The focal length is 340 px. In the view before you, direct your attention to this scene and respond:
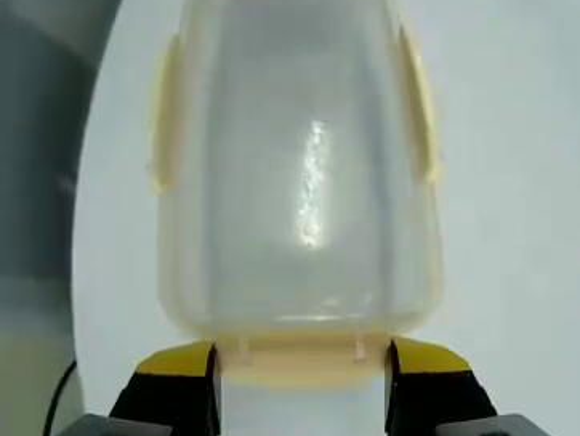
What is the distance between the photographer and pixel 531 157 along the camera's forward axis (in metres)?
0.20

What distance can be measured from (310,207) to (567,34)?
1.031 ft

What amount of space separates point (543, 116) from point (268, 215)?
0.737 ft

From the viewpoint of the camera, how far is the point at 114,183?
21.7cm

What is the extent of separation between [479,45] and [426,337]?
221 millimetres

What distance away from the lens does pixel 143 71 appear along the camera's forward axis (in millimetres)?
227

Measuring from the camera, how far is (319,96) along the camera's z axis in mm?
184

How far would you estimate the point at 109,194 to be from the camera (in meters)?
0.22

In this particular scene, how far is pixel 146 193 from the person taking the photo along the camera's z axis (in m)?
0.21

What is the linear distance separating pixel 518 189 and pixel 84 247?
309 millimetres

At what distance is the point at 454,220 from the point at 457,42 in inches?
5.53

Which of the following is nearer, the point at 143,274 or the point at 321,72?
the point at 321,72

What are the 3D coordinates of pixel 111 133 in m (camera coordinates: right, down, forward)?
(-0.133, -0.059, 0.221)

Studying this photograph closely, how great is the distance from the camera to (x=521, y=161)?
0.20m

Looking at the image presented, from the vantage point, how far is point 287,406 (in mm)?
192

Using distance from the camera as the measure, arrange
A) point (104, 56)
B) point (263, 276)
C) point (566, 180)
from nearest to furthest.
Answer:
point (263, 276)
point (566, 180)
point (104, 56)

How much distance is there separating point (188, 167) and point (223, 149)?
0.02 m

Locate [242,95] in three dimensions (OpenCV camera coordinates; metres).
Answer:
(-0.028, -0.071, 0.186)

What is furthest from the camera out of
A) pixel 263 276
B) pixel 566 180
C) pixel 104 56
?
pixel 104 56

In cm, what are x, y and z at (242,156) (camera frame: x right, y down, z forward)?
(-2.6, -3.3, 18.1)

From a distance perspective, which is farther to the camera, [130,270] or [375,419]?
[130,270]

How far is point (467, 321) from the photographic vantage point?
19.0cm

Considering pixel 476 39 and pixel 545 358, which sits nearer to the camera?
pixel 545 358
